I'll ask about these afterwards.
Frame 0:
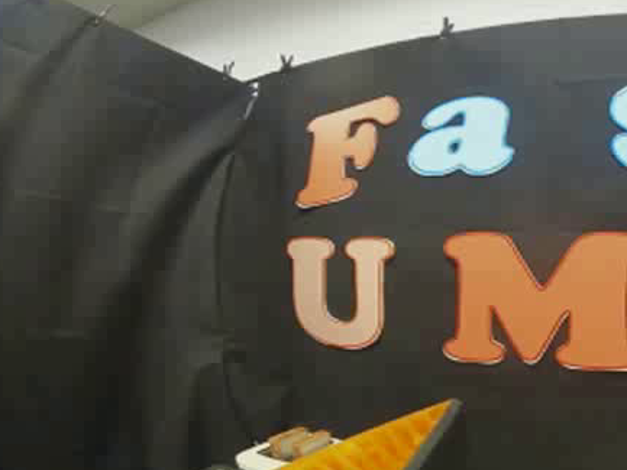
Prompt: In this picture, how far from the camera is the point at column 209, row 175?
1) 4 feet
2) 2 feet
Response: 1

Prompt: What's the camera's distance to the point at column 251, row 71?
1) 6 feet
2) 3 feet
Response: 1

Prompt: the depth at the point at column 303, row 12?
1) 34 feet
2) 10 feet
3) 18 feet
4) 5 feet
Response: 4

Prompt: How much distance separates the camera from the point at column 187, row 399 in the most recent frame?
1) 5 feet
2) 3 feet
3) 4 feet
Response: 3

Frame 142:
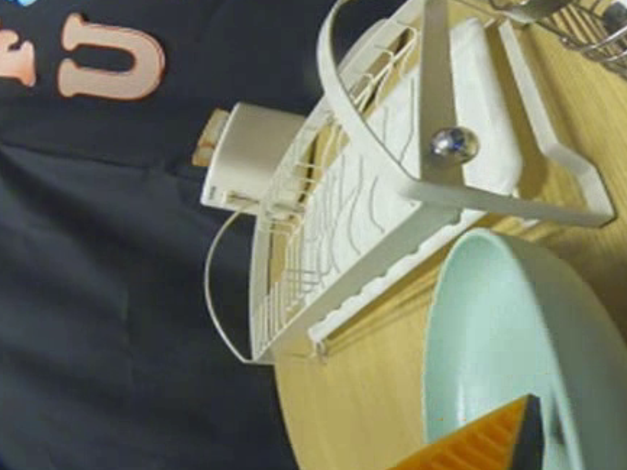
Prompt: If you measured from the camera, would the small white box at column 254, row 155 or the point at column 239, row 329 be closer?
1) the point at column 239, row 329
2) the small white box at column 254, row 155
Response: 2

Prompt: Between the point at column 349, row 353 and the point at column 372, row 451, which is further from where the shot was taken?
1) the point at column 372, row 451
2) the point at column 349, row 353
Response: 2

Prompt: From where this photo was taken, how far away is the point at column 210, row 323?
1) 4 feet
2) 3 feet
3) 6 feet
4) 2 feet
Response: 1

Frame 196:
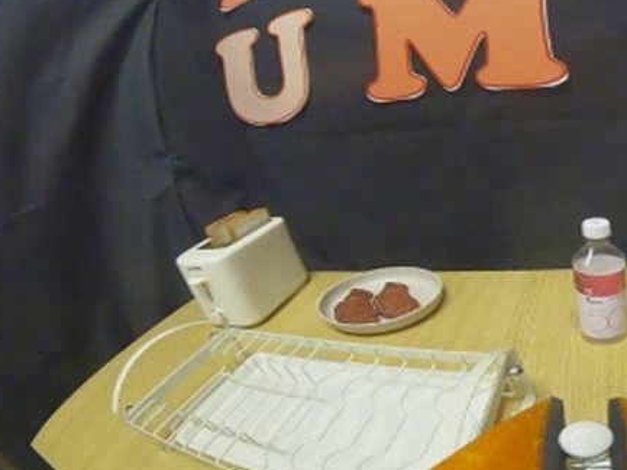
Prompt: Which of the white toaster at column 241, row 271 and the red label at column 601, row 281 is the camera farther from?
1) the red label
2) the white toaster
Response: 2

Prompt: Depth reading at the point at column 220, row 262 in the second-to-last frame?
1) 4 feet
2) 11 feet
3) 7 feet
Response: 1

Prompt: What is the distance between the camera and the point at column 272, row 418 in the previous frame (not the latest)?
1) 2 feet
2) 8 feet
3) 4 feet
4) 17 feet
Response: 3

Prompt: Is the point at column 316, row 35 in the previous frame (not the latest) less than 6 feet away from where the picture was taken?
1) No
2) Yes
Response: 2

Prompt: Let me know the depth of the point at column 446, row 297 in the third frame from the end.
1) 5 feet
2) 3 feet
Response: 2

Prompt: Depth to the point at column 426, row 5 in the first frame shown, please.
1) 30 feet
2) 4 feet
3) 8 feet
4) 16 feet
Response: 2

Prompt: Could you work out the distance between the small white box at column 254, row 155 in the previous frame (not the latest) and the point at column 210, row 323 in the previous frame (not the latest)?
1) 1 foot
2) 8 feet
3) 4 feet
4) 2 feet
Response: 4

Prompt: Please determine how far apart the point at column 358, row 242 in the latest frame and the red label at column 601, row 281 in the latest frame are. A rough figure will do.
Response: 2 feet

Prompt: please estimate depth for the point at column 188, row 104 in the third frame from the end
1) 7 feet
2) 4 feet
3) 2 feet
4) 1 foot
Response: 2

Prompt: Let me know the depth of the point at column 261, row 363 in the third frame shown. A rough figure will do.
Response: 2 feet

